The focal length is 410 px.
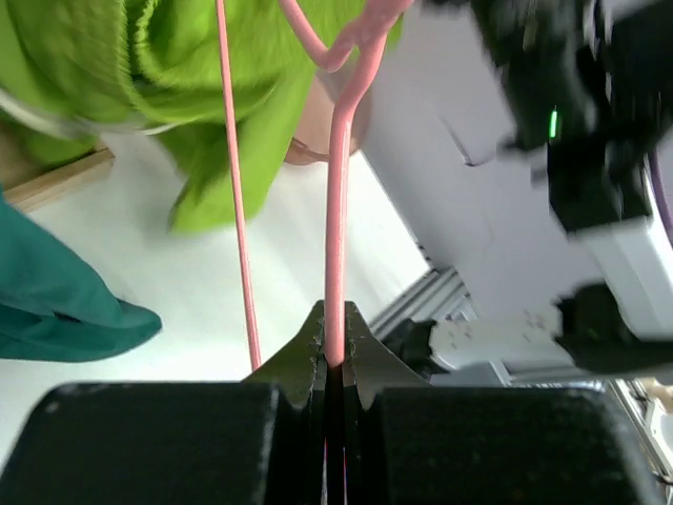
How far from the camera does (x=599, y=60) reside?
248 mm

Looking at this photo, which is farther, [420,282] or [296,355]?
[420,282]

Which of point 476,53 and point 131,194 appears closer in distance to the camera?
point 131,194

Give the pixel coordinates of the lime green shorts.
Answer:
(210,84)

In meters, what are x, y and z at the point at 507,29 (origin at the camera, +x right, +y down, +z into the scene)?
(0.110, -0.149, 0.265)

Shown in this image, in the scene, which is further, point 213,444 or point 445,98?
point 445,98

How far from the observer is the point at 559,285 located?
829 millimetres

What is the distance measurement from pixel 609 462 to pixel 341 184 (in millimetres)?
69

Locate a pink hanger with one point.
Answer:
(337, 200)

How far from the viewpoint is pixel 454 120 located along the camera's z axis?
83.0cm

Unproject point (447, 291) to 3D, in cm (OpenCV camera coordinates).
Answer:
(24.5, 7.7, 92.3)

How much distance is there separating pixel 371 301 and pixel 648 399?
1.228m

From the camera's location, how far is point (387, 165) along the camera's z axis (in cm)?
97.4

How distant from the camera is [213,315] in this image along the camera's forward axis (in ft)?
1.893

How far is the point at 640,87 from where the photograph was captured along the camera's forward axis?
24.4cm

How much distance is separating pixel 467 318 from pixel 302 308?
1.457 feet

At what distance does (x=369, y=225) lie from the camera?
0.868 metres

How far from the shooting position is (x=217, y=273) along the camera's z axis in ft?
1.956

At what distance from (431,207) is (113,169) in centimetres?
65.2
